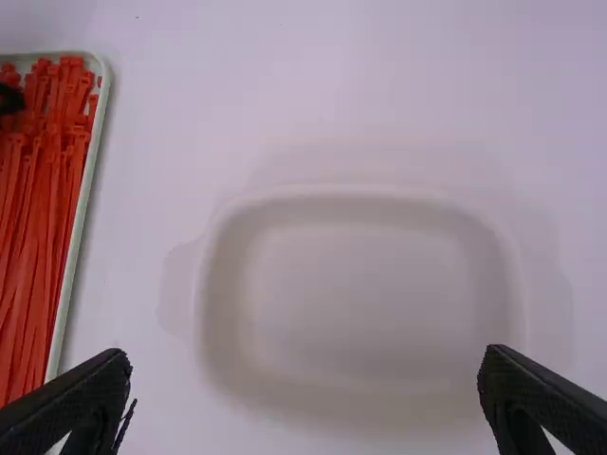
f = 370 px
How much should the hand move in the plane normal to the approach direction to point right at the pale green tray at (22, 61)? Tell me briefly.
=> Shift 10.5 inches left and 2.6 inches up.
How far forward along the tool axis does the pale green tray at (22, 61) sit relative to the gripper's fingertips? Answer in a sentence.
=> To be level with the pale green tray at (22, 61), the gripper must still advance 12.2 inches.
